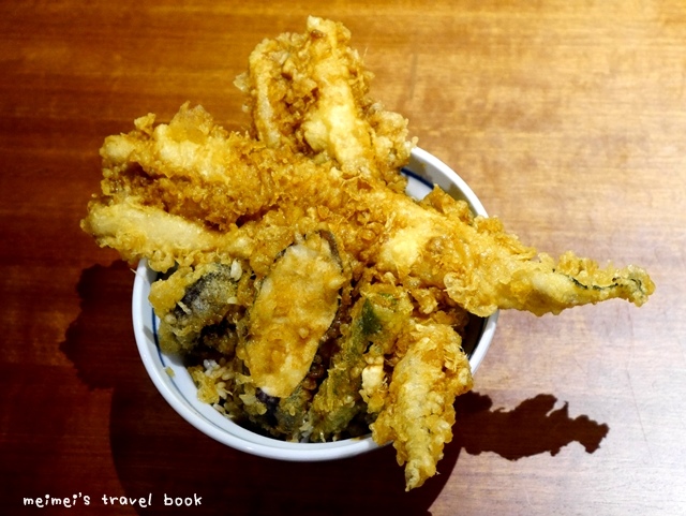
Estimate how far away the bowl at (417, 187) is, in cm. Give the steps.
Opposite edges: (140, 358), (488, 214)
Actual size ≈ 16.4 cm
Size in the image = √((488 - 140)² + (358 - 214)²) = 377 px
Focal length ≈ 1660 px
Depth = focal length · actual size / size in the image = 1660 · 16.4 / 377 = 72.2 cm
